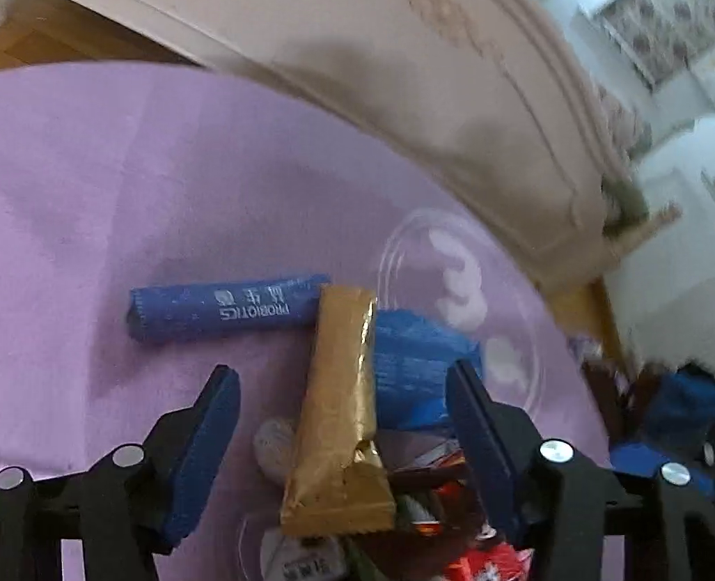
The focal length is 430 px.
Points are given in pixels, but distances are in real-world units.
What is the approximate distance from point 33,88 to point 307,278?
149mm

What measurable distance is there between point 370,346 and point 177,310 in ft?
0.22

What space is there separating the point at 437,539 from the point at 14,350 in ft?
0.46

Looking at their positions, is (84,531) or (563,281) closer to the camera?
(84,531)

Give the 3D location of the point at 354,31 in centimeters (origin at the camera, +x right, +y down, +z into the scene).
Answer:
(-0.2, -52.1, 75.3)

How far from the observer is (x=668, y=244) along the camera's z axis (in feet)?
6.23

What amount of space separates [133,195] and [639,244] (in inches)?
57.00

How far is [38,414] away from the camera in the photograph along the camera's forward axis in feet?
0.32

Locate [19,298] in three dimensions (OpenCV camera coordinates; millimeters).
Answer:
(-105, 4, 104)

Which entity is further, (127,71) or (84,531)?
(127,71)

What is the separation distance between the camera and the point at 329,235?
209 mm

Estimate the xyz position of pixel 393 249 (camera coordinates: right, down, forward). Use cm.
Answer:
(2.0, -2.2, 23.6)

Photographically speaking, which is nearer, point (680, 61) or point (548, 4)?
point (680, 61)

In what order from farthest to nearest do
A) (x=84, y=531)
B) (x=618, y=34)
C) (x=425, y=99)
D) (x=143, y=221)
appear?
1. (x=618, y=34)
2. (x=425, y=99)
3. (x=143, y=221)
4. (x=84, y=531)

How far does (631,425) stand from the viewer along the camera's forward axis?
3.713 feet

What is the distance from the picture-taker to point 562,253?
4.244 feet

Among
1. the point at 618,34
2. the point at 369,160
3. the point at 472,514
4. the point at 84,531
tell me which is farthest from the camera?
the point at 618,34

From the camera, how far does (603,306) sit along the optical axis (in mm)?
2149

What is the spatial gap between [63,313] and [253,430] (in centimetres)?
7.6

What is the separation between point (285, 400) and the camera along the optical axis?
0.16 metres

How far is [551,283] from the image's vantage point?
1.39 m

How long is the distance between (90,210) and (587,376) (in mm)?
1571

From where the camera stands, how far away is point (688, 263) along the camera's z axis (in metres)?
1.75
